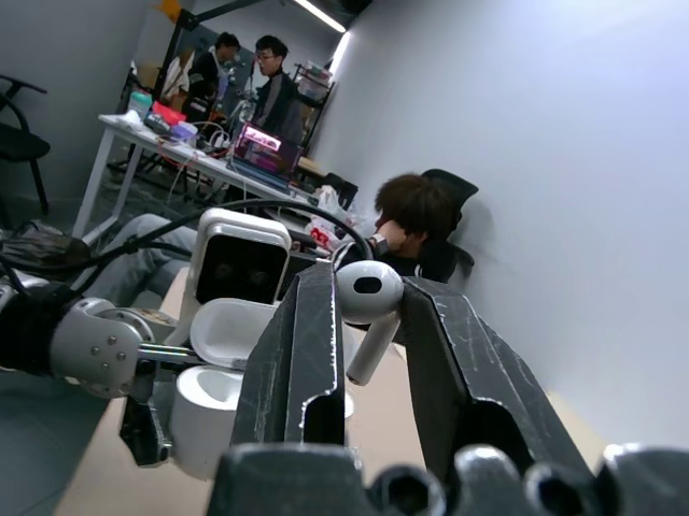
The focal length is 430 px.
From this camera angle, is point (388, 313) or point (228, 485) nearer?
point (228, 485)

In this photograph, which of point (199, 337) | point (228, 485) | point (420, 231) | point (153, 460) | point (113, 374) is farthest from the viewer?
point (420, 231)

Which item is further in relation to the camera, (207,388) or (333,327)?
(207,388)

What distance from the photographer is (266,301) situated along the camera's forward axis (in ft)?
0.71

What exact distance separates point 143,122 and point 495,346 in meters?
2.07

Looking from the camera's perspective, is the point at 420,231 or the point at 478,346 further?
the point at 420,231

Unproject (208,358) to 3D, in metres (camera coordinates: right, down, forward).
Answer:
(-0.057, 0.045, 0.186)

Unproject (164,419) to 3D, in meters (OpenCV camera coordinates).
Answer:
(-0.065, 0.061, 0.157)

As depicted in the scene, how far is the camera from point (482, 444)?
0.06 m

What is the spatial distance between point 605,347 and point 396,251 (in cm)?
67.9

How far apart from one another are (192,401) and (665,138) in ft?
3.62

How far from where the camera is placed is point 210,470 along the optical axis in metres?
0.13

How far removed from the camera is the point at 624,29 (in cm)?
113.2

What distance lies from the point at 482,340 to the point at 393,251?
132.1 cm

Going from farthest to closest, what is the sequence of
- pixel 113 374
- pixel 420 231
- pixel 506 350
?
pixel 420 231 > pixel 113 374 > pixel 506 350

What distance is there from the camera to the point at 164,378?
6.92 inches

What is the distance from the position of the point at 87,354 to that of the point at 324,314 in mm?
255

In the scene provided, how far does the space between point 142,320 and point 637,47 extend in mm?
1314

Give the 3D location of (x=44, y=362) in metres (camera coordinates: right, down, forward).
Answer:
(-0.190, 0.068, 0.271)

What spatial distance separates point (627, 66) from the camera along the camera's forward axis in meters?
1.07

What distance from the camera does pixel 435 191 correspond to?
1.34 m

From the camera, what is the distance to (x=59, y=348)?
26.9 centimetres

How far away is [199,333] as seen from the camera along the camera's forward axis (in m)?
0.19
